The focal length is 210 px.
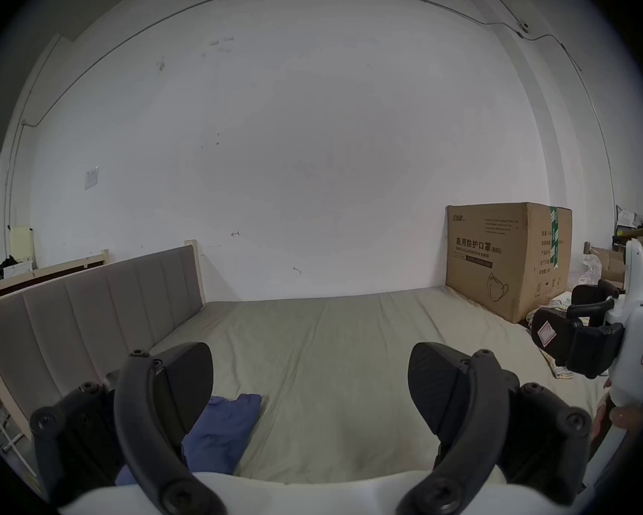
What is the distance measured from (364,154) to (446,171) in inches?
21.16

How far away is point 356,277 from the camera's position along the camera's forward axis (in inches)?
46.00

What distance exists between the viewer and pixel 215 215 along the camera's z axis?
106.5 centimetres

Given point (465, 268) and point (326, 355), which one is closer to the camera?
point (326, 355)

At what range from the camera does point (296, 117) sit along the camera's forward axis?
99.3cm

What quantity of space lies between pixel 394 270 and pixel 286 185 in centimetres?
77.1

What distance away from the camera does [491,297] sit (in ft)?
2.579

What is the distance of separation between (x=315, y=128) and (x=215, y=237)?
82.7 centimetres

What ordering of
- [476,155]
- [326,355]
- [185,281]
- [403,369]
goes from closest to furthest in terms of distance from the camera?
[403,369], [326,355], [185,281], [476,155]

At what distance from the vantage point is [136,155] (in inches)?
37.27

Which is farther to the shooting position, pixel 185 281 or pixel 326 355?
pixel 185 281

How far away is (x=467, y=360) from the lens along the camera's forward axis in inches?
2.46

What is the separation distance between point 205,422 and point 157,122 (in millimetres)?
1639

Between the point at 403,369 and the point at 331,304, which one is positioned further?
the point at 331,304

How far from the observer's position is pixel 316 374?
0.542 meters

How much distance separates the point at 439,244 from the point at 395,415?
106.4 centimetres

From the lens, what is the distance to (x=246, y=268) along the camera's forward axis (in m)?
1.126

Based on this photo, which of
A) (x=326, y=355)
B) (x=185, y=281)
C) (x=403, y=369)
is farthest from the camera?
(x=185, y=281)

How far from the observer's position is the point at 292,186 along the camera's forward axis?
3.497 ft

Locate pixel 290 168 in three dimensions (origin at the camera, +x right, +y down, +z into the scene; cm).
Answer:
(-15.9, -47.5, 104.7)

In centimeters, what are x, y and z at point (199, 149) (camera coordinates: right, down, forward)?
(-71.2, -63.5, 98.9)

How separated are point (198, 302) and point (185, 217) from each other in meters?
0.502

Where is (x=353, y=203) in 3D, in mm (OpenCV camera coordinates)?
(174, -289, 1099)
